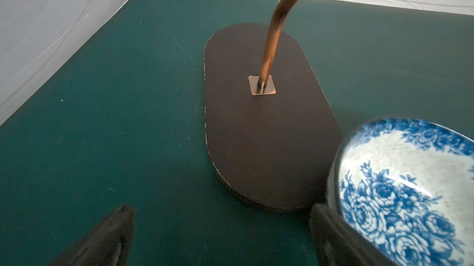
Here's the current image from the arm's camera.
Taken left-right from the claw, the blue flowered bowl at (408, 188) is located 5.3 inches right.
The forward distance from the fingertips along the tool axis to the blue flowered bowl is 1.3 inches.
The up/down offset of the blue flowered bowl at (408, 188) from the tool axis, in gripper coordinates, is 0.8 inches down.
